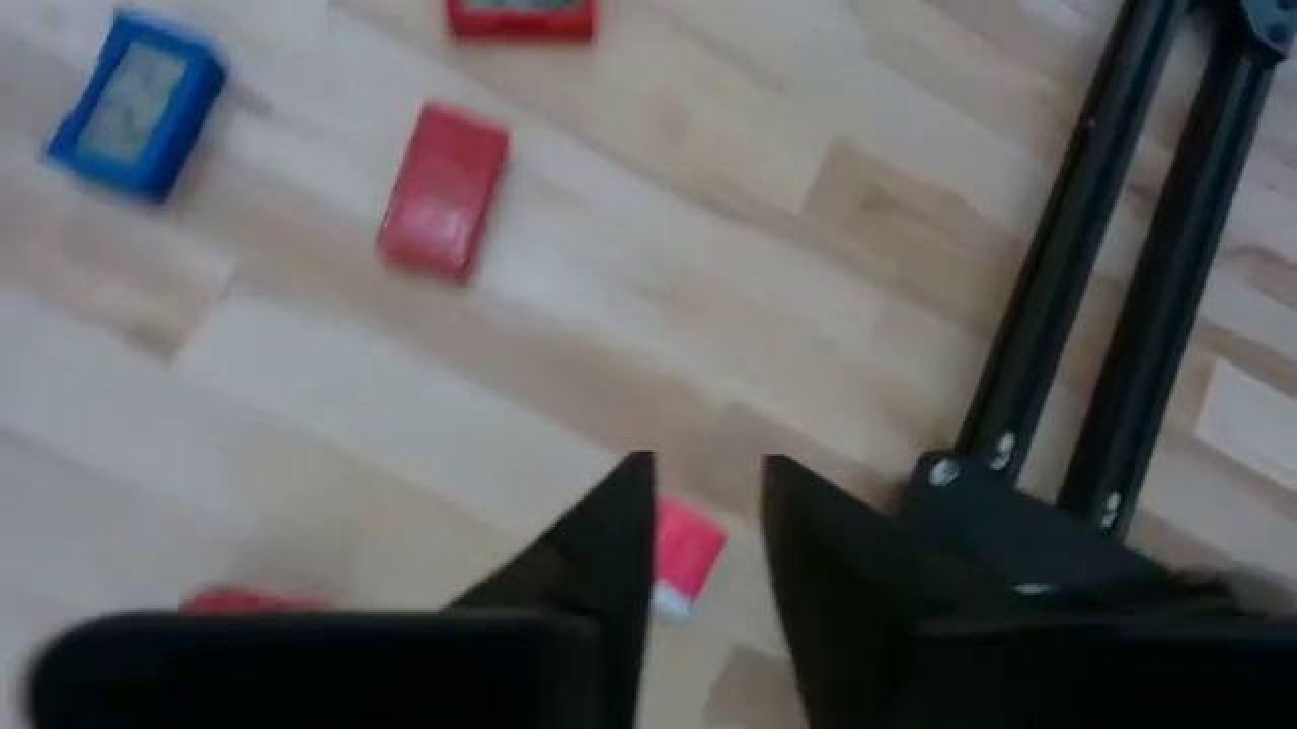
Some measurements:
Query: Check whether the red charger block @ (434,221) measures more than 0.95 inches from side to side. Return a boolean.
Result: true
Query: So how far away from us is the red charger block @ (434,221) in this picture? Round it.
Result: about 10 inches
